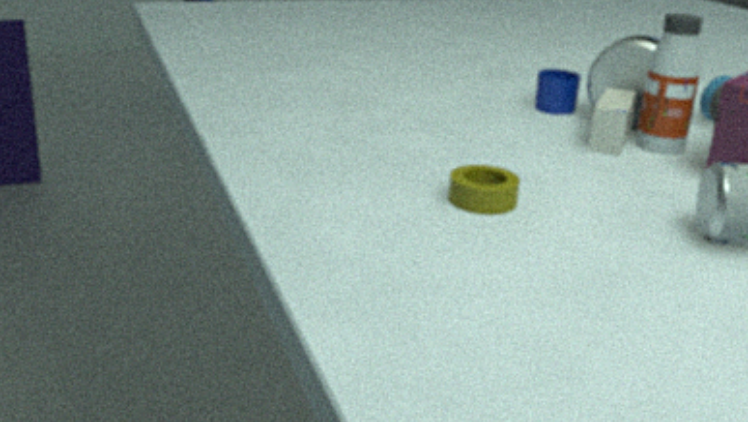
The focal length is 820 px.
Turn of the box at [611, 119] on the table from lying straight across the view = 67°
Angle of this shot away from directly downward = 66°
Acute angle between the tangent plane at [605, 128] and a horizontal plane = 90°
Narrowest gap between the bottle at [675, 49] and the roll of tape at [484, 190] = 17.9 cm
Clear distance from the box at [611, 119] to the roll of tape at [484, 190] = 13.7 cm
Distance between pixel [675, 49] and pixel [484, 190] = 24.0 cm
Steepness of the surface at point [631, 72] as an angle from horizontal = 90°
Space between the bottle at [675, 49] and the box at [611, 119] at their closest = 0.8 cm
